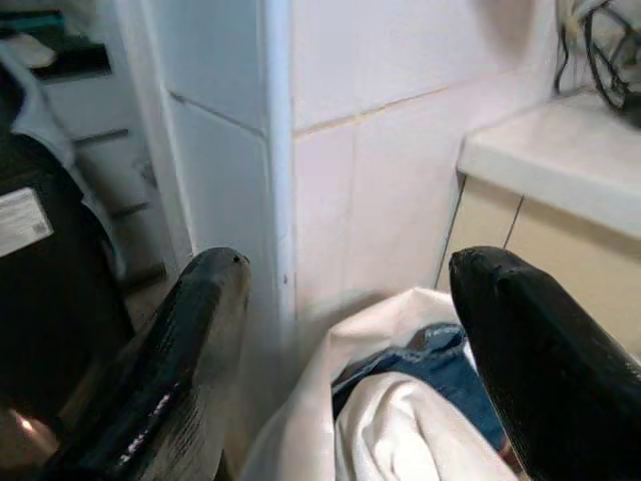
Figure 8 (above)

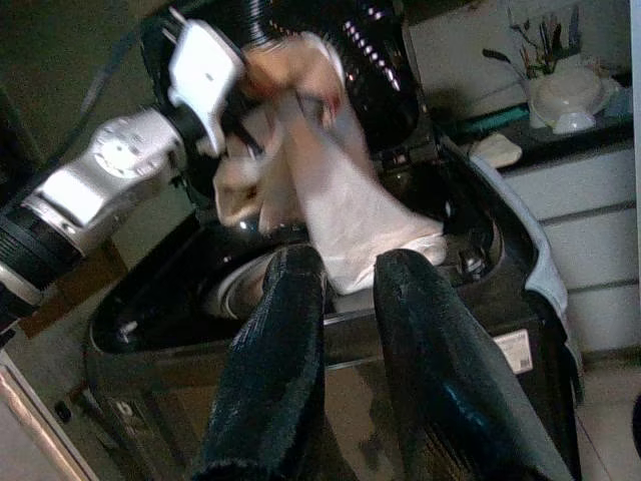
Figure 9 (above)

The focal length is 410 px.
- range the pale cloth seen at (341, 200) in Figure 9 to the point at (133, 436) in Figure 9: 0.401 m
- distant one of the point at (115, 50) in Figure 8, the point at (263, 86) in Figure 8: the point at (115, 50) in Figure 8
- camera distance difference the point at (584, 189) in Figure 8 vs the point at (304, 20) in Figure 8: 0.122 m
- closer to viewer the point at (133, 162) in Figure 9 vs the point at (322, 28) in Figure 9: the point at (133, 162) in Figure 9
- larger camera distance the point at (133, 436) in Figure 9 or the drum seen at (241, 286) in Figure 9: the drum seen at (241, 286) in Figure 9
